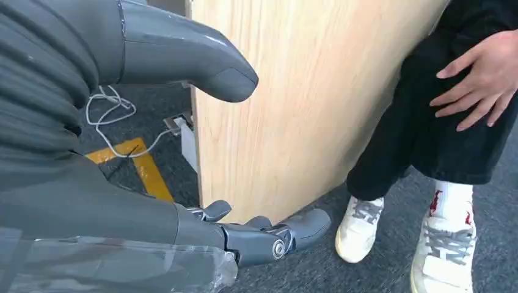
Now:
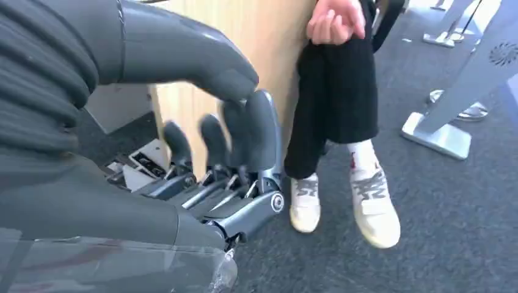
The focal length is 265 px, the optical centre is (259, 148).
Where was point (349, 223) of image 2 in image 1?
[405, 270]
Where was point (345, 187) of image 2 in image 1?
[416, 225]
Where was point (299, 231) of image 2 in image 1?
[340, 257]
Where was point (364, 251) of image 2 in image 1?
out of view
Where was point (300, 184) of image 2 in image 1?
[360, 204]
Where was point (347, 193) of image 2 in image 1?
[415, 234]
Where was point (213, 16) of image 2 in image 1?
out of view
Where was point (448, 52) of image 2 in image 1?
out of view
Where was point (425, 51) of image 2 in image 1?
out of view
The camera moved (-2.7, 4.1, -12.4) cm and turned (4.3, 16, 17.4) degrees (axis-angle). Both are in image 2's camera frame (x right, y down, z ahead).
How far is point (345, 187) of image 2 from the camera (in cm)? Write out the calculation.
In image 1: (416, 225)
Lens distortion: small
Without the rotation = (416, 225) rotated by (-4.3, -16, -17.4) degrees = (347, 201)
Parallax in y = 201 - 187 = 14 px
Pixels from centre = 201 - 148 = 53 px
Depth = (focal length · move down - pixels from centre · move ahead) / parallax = (265 · 4.1 - 53 · (-12.4)) / 14 = (1086.5 - (-657.2)) / 14 = 1743.7 / 14 = 124.5 cm
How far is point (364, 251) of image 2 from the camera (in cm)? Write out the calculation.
In image 1: out of view, so can't triangulate
Depth by eye ≈ 99.3 cm
